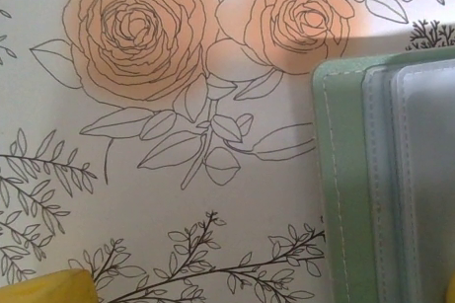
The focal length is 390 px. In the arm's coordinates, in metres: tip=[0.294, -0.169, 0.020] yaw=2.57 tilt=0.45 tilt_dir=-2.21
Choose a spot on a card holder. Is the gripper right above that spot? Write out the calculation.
Card holder: at (342, 202)
Going straight down, the gripper lands at: (285, 273)
Offset right in the picture ≈ 0.014 m
Offset up in the picture ≈ 0.021 m
Picture right, in the arm's axes = (cos(yaw), sin(yaw)) = (cos(2.57), sin(2.57)) = (-0.841, 0.541)
Picture up, in the arm's axes = (-sin(yaw), cos(yaw)) = (-0.541, -0.841)
Move = offset right × picture right + offset up × picture up = 0.014 × (-0.841, 0.541) + 0.021 × (-0.541, -0.841) = (-0.023, -0.010) m
New position = tip + move = (0.294, -0.169) + (-0.023, -0.010) = (0.271, -0.179) m
Length of the move = √((-0.023)² + (-0.010)²) = 0.025 m
Lined up (within 0.02 m)? 0.025 ≥ 0.02, so no
